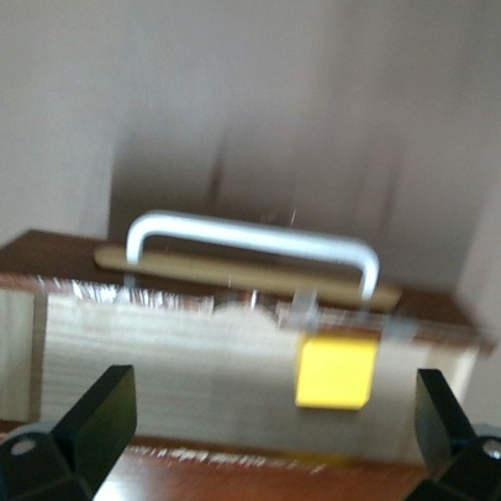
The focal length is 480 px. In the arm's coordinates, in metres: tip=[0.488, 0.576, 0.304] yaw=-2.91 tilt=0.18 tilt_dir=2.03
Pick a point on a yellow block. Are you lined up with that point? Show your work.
Yellow block: pixel (335, 364)
Where the gripper would land: (283, 178)
Offset right in the image ≈ 0.035 m
Offset up in the image ≈ -0.108 m
Image right, in the arm's axes = (cos(yaw), sin(yaw)) = (cos(-2.91), sin(-2.91)) = (-0.973, -0.230)
Image up, in the arm's axes = (-sin(yaw), cos(yaw)) = (0.230, -0.973)
Move = offset right × image right + offset up × image up = 0.035 × (-0.973, -0.230) + (-0.108) × (0.230, -0.973) = (-0.059, 0.097) m
Goal = tip + move = (0.488, 0.576) + (-0.059, 0.097) = (0.429, 0.673) m
Length of the move = √((-0.059)² + 0.097²) = 0.114 m
Lined up (within 0.02 m)? 0.114 ≥ 0.02, so no
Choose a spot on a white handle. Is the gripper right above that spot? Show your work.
White handle: pixel (265, 238)
Where the gripper would land: (283, 178)
Offset right in the image ≈ -0.011 m
Offset up in the image ≈ -0.007 m
Image right, in the arm's axes = (cos(yaw), sin(yaw)) = (cos(-2.91), sin(-2.91)) = (-0.973, -0.230)
Image up, in the arm's axes = (-sin(yaw), cos(yaw)) = (0.230, -0.973)
Move = offset right × image right + offset up × image up = -0.011 × (-0.973, -0.230) + (-0.007) × (0.230, -0.973) = (0.009, 0.009) m
Goal = tip + move = (0.488, 0.576) + (0.009, 0.009) = (0.497, 0.585) m
Length of the move = √(0.009² + 0.009²) = 0.013 m
Lined up (within 0.02 m)? 0.013 < 0.02, so yes
